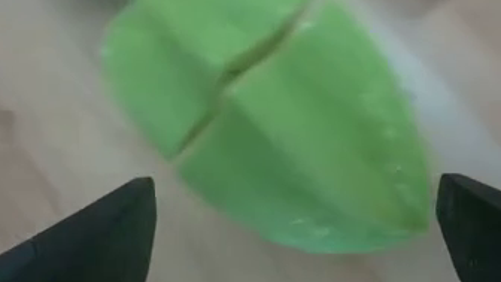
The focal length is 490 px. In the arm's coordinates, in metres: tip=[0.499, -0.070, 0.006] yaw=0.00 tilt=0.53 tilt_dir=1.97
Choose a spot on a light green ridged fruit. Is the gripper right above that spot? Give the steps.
Light green ridged fruit: at (258, 93)
Where the gripper would land: (300, 191)
Error right in the image: about -0.005 m
Error up in the image: about 0.018 m
Image right, in the arm's axes = (cos(yaw), sin(yaw)) = (cos(0.00), sin(0.00)) = (1.000, 0.000)
Image up, in the arm's axes = (-sin(yaw), cos(yaw)) = (0.000, 1.000)
Move = error right * image right + error up * image up = -0.005 * (1.000, 0.000) + 0.018 * (0.000, 1.000) = (-0.005, 0.018) m
New position = tip + move = (0.499, -0.070) + (-0.005, 0.018) = (0.494, -0.052) m
Distance to move = sqrt((-0.005)^2 + 0.018^2) = 0.019 m
Lined up (within 0.02 m)? 0.019 < 0.02, so yes
